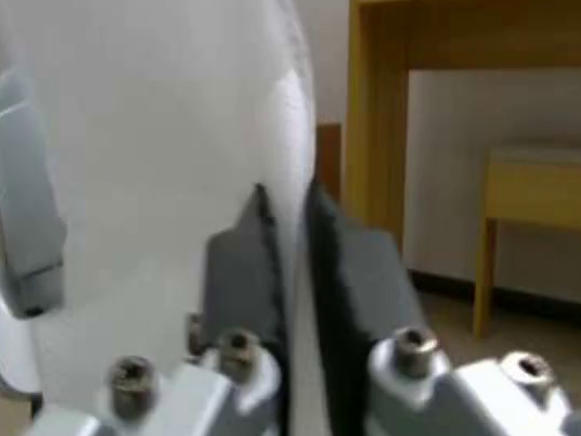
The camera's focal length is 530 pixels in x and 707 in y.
what depth is the spot at (372, 131) at
Roughly 1.46 m.
Between the slipper at (156, 51) and the spot at (423, 101), what's closest to the camera?
The slipper at (156, 51).
How much further from the lens than the spot at (233, 162) is the spot at (465, 39)?
Roughly 1.47 m.
Next: the spot at (460, 273) or the spot at (209, 85), which is closer to the camera?
The spot at (209, 85).
Can you tell how far the spot at (455, 90) is from the camera?
Roughly 1.75 m.
If you stretched a string from the slipper at (156, 51) straight to the spot at (465, 39), how long would it be?
Roughly 1.61 m.
